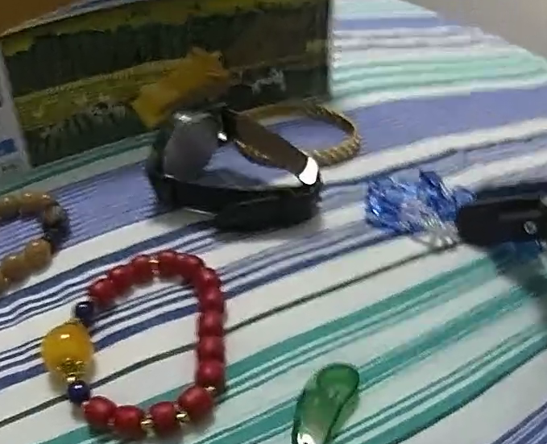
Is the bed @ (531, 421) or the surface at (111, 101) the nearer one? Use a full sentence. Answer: Between the bed @ (531, 421) and the surface at (111, 101), the one that comes first in depth is the bed @ (531, 421).
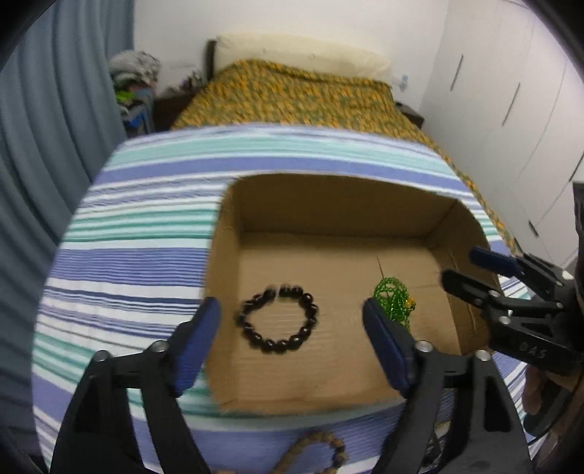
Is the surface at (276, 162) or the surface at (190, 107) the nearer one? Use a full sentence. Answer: Between the surface at (276, 162) and the surface at (190, 107), the one that comes first in depth is the surface at (276, 162).
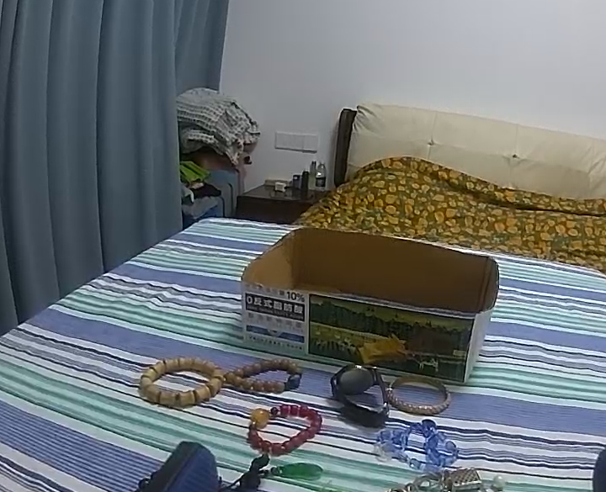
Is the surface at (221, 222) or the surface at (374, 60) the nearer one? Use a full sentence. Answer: Between the surface at (221, 222) and the surface at (374, 60), the one that comes first in depth is the surface at (221, 222).
